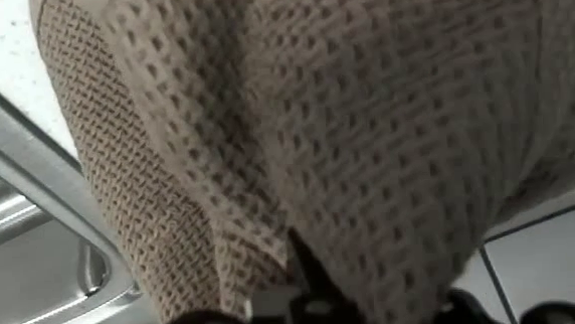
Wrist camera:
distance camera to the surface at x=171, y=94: 6.0 in
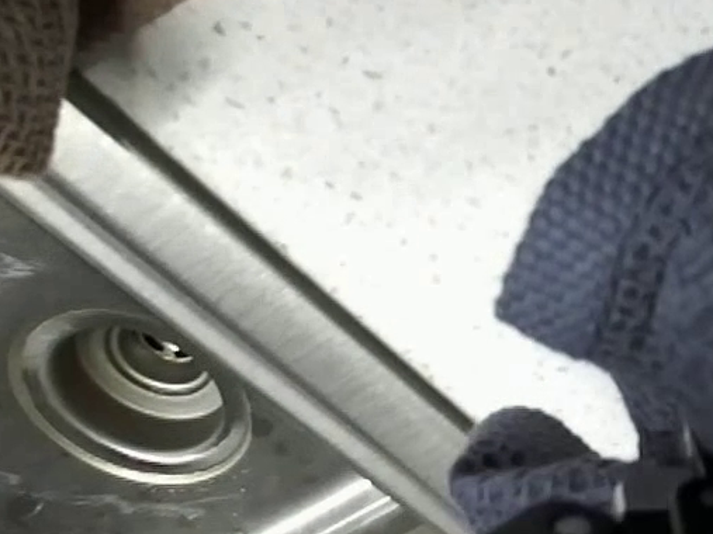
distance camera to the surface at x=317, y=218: 11.1 in
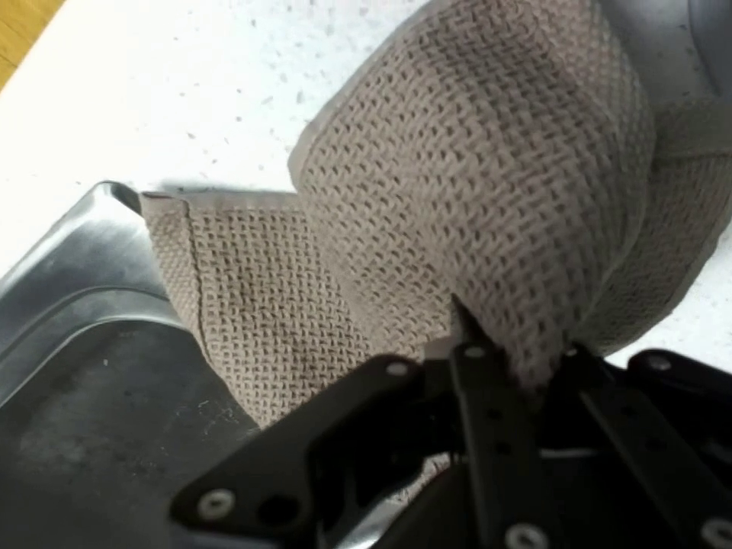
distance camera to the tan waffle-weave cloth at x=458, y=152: 5.6 in
